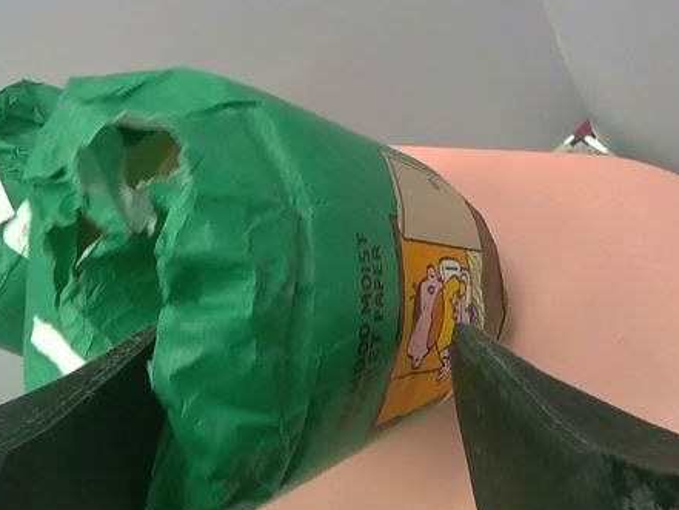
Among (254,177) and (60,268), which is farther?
(60,268)

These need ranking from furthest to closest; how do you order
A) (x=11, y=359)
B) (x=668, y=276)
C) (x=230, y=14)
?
1. (x=11, y=359)
2. (x=230, y=14)
3. (x=668, y=276)

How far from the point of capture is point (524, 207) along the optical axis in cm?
24.2

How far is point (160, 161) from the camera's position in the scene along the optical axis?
112 mm

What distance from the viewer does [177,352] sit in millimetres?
96

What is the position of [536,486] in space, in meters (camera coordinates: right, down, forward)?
(0.029, 0.034, 0.088)

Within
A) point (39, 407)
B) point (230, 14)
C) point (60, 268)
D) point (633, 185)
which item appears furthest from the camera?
point (230, 14)

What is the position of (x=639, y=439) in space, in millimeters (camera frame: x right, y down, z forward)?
(39, 24, 77)

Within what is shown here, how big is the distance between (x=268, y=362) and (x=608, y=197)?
0.567 feet

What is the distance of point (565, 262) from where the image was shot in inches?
8.73

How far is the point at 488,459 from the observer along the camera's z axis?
0.378 feet

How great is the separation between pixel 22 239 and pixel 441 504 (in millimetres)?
171

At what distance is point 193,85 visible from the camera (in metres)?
0.116

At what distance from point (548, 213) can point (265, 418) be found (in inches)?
6.70

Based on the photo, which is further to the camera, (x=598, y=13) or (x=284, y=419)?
(x=598, y=13)

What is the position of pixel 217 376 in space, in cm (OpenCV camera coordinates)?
(-1.9, 1.9, 9.6)

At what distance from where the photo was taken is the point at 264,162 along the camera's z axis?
4.29 inches

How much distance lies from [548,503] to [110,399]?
0.248 feet

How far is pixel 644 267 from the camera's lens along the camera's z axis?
20.6 centimetres

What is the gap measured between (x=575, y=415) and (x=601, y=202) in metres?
0.157

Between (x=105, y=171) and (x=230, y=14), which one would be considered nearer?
(x=105, y=171)

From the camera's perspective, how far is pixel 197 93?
4.49 inches

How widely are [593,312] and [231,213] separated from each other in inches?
6.07
